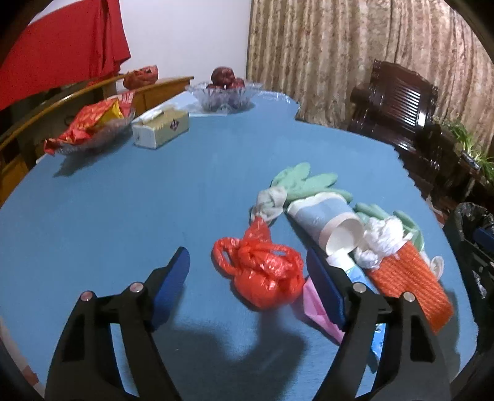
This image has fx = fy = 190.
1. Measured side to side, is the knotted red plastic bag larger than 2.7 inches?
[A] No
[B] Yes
[A] No
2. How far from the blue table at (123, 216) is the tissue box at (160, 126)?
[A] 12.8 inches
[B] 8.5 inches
[B] 8.5 inches
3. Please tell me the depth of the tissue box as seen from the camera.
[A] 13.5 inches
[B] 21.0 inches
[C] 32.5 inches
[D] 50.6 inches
[A] 13.5 inches
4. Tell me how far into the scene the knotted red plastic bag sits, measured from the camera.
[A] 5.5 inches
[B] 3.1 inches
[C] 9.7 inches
[A] 5.5 inches
